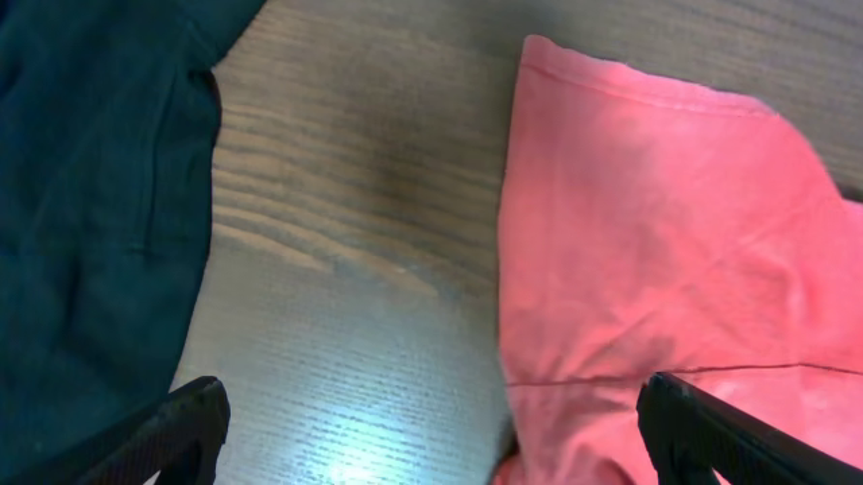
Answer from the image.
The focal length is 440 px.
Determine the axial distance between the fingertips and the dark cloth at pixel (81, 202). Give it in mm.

149 mm

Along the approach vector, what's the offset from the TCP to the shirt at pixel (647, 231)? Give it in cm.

15.3 cm

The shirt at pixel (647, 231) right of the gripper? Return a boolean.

true

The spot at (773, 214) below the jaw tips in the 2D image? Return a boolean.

false

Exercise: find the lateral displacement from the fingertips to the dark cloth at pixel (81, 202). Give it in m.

left: 0.191 m

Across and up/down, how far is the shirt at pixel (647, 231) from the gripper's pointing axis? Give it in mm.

right: 120 mm / down: 29 mm

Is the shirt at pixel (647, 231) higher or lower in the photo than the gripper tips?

higher

